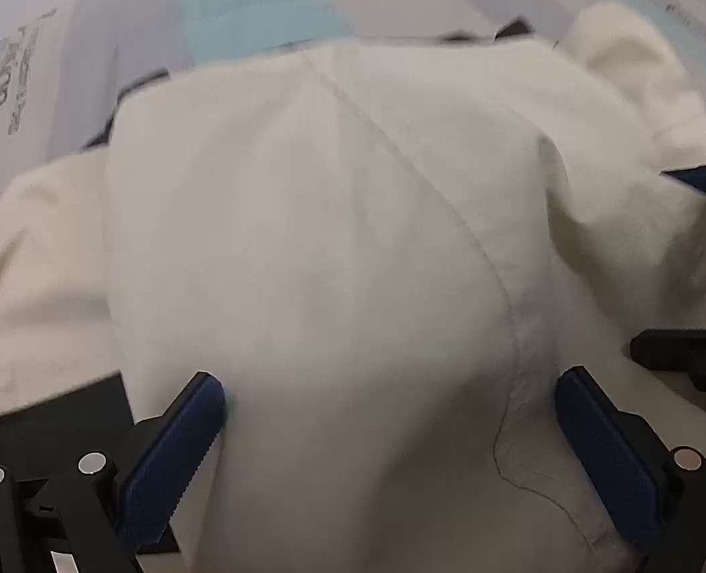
### distance camera the cream jacket @ (325, 260)
Answer in a sentence.
It's roughly 0.123m from the lens.

### Between the surface at (251, 436) and the surface at (617, 420), which is further from where the shot was taken? Answer in a sentence.
The surface at (251, 436) lies farther out.

### Depth check: which is nearer the camera, the surface at (449, 155) or the surface at (139, 473)? Answer in a sentence.
The surface at (139, 473) is in front.

### Depth of the surface at (226, 350) from the viewer? Answer in a sentence.
Its depth is about 0.118m.

### Give me the depth of the surface at (537, 145). Tell me briefly.
Approximately 0.128m.

### Give me the depth of the surface at (665, 426). Answer in a sentence.
It's roughly 0.106m from the lens.

